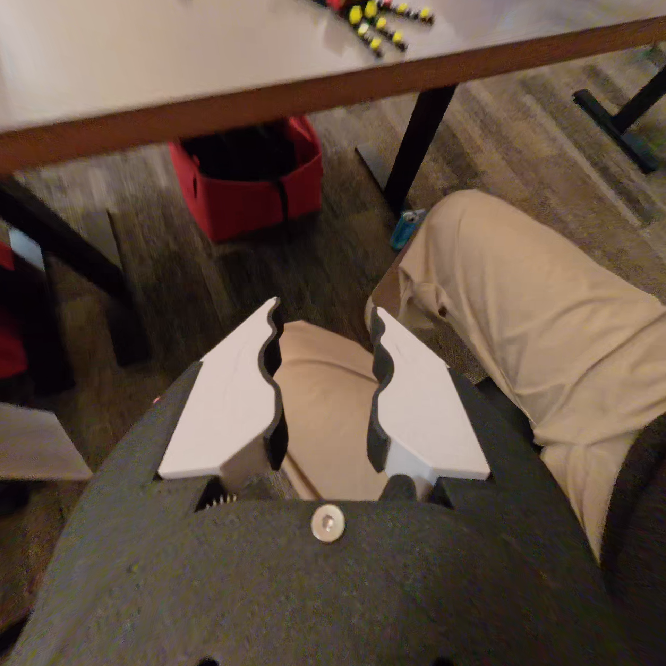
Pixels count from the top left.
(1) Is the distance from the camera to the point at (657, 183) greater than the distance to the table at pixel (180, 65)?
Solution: Yep
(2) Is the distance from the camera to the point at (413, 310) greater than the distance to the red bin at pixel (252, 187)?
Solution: Nope
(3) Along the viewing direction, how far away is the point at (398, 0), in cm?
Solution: 30.7 cm
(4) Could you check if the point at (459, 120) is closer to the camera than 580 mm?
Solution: Nope
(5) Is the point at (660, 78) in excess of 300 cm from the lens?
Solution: Nope
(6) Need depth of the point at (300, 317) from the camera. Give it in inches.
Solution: 36.9 in
